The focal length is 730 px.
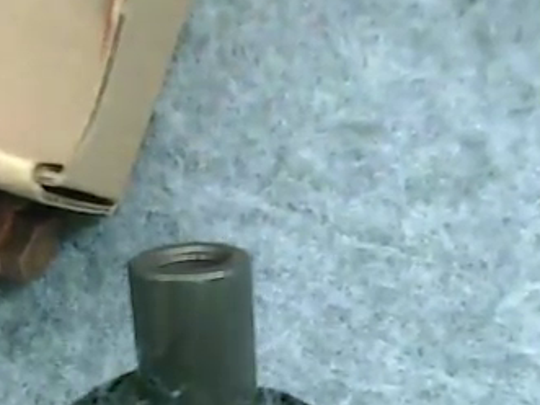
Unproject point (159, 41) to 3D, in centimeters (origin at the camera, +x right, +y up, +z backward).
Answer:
(-2.0, 2.9, -13.5)

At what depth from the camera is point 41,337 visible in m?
0.153

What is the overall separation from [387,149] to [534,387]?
0.189ft

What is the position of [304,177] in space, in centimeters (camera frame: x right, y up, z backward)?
(0.7, 0.5, -15.5)

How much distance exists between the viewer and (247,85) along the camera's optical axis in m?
0.156

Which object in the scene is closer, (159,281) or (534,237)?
(159,281)

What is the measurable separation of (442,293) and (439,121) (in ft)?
0.116

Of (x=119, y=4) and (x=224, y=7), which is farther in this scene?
(x=224, y=7)

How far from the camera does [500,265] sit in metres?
0.153

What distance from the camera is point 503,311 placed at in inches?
6.00

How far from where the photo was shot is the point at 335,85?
15.6cm

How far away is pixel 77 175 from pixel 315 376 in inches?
2.69

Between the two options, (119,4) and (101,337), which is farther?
(101,337)

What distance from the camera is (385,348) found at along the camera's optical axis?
0.499 ft

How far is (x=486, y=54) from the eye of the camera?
156 mm

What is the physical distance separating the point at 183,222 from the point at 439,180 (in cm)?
5.4

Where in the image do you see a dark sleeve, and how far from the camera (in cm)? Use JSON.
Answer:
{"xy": [190, 335], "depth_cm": 9.5}

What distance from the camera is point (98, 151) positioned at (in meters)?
0.119
